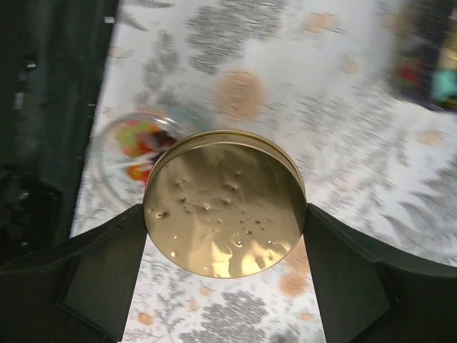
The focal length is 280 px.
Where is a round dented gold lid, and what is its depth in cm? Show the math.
Pixel: (224, 201)
Edge pixels: (143, 204), (306, 204)
Size in pixels = 306 - 143 = 163 px
Real size ≈ 7.7 cm
Depth = focal length * real size / size in pixels = 280 * 7.7 / 163 = 13.2 cm
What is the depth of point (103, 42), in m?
0.223
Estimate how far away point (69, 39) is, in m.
0.225
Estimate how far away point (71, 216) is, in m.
0.293
